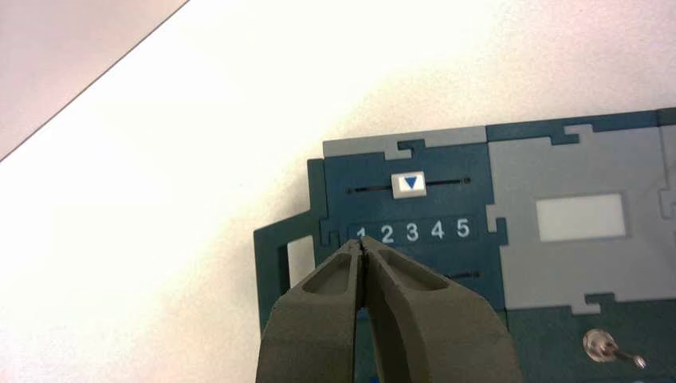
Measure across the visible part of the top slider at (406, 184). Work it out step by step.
Real span ~ 1.9 cm
Edge pixels: (391, 186), (425, 183)
Apparent span = sqrt((425 - 391)**2 + (186 - 183)**2) = 34 px
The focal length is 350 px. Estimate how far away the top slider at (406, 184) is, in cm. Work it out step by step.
Distance = focal length * real span / apparent span = 350 * 1.9 / 34 = 19.6 cm
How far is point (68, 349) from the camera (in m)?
0.308
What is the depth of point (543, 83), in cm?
29.0
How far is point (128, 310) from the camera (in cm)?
30.6
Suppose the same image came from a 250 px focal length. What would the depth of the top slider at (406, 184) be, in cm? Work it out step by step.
Distance = focal length * real span / apparent span = 250 * 1.9 / 34 = 14.0 cm
